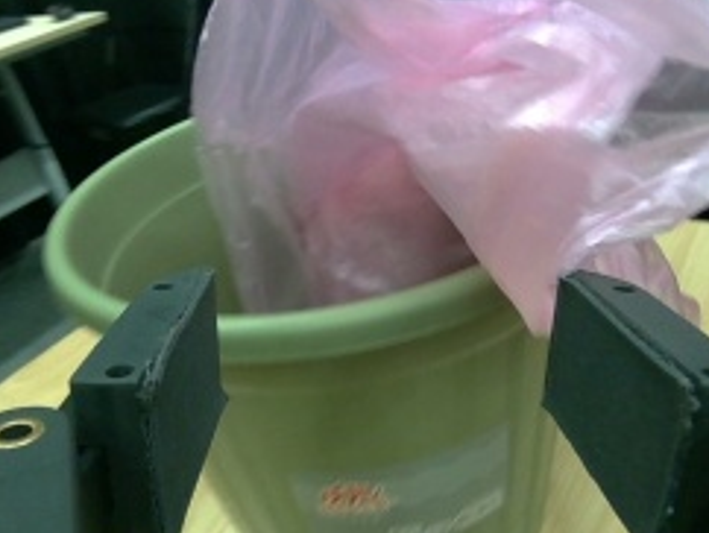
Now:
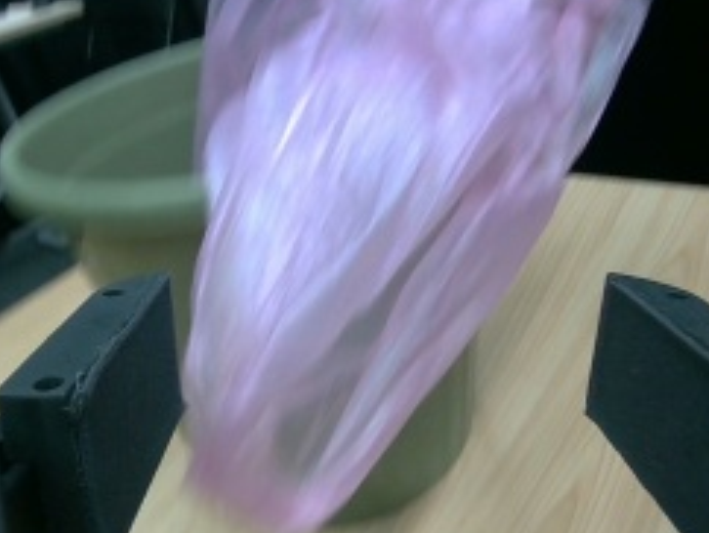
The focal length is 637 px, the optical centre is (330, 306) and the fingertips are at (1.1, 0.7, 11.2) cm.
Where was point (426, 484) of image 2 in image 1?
out of view
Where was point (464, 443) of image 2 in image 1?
[538, 531]
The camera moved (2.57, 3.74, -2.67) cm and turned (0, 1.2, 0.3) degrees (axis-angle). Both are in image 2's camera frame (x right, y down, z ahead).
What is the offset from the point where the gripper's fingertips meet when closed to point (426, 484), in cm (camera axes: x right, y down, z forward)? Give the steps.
Match in image 1: out of view, so can't triangulate
Estimated depth ≈ 31.9 cm
Right of the camera = (x - centre x) * depth / focal length = (426 - 330) * 31.9 / 637 = 4.8 cm
Down from the camera = (y - centre y) * depth / focal length = (484 - 306) * 31.9 / 637 = 8.9 cm
Offset = (right, down, depth) - fingertips = (4.8, 8.9, 31.9) - (1.1, 0.7, 11.2) = (3.7, 8.2, 20.7) cm
Between the fingers? no
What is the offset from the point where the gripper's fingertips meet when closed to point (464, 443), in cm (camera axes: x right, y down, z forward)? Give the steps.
Match in image 1: (538, 531)
Lens distortion: small
Without the rotation = (538, 531) rotated by (0, -1.2, -0.3) degrees = (524, 528)
Disparity in y = 528 - 443 = 85 px
Pixels from centre = 528 - 306 = 222 px
Depth = (focal length * move down - pixels from centre * move ahead) / disparity = (637 * 3.74 - 222 * (-2.67)) / 85 = (2382.38 - (-592.74)) / 85 = 2975.12 / 85 = 35.0 cm
Right of the camera = (x - centre x) * depth / focal length = (464 - 330) * 35.0 / 637 = 7.4 cm
Down from the camera = (y - centre y) * depth / focal length = (443 - 306) * 35.0 / 637 = 7.5 cm
Offset = (right, down, depth) - fingertips = (7.4, 7.5, 35.0) - (1.1, 0.7, 11.2) = (6.3, 6.8, 23.8) cm
Between the fingers? no
